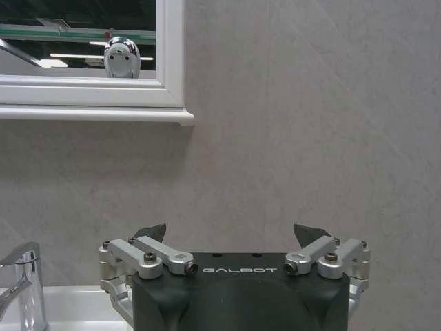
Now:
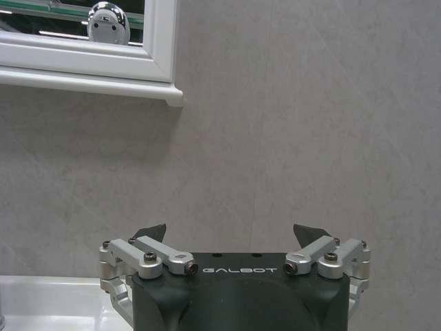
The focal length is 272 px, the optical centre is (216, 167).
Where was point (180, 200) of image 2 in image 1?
[197, 210]
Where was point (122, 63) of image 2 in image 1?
[139, 95]
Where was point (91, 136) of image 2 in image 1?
[114, 157]
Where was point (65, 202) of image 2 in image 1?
[94, 218]
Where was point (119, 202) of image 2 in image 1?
[142, 215]
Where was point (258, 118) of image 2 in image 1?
[263, 131]
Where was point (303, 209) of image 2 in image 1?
[311, 211]
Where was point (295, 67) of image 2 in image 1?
[294, 81]
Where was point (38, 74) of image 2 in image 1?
[69, 110]
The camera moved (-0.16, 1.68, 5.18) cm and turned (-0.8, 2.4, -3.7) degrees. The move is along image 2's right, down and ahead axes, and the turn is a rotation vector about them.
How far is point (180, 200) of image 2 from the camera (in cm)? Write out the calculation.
In image 1: (197, 210)
Lens distortion: small
With the camera's turn undone = (197, 210) rotated by (0.8, -2.4, 3.7) degrees = (183, 205)
Parallax in y = 205 − 200 = 5 px, too small to triangulate
Depth ≈ 55.9 cm
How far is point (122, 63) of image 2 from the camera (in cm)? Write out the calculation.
In image 1: (139, 95)
Lens distortion: small
With the camera's turn undone = (139, 95) rotated by (0.8, -2.4, 3.7) degrees = (131, 85)
Parallax in y = 85 − 63 = 22 px
Pixels from centre = 85 − 167 = -82 px
Depth = (focal length × move down − pixels from centre × move ahead) / parallax = (272 × 1.68 − (-82) × 5.18) / 22 = (456.96 − (-424.76)) / 22 = 881.72 / 22 = 40.1 cm
